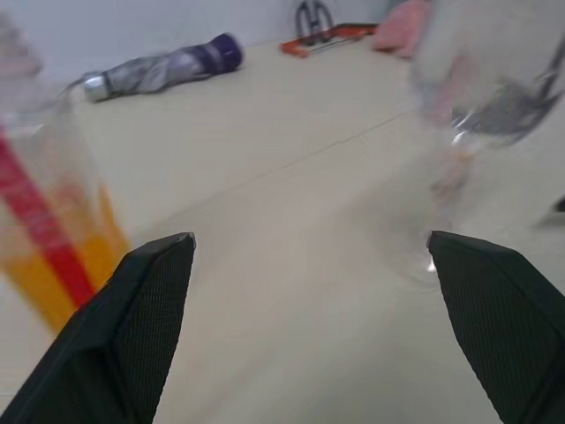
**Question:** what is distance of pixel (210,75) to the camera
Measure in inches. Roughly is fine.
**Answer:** 21 inches

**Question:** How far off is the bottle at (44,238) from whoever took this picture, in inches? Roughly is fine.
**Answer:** 5 inches

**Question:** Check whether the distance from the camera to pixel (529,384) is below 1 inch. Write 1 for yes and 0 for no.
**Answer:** 0

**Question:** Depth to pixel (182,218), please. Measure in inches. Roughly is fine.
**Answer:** 11 inches

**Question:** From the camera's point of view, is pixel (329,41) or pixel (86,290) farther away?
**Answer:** pixel (329,41)

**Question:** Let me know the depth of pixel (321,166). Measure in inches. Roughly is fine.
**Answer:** 13 inches

